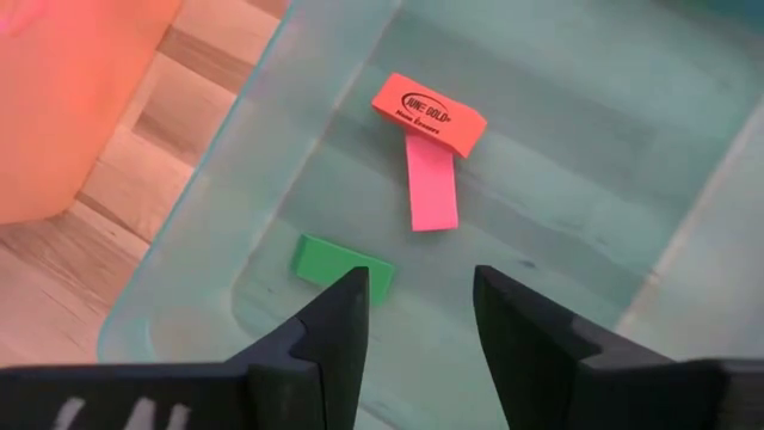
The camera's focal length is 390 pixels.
Question: For my lab report, what is the width of the pink eraser at column 431, row 157? (in cm) Just the number.
Answer: 2

Question: Check whether the width of the orange-red eraser at column 433, row 115 is under 1 centimetre.
Answer: nope

Question: Can you tell how far the green eraser at column 325, row 260 is from the camera? (in cm) Just the number.
Answer: 18

Question: Using depth, how far is the green eraser at column 325, row 260 from the orange-red eraser at column 433, row 115? (in cm) Just the number.
Answer: 8

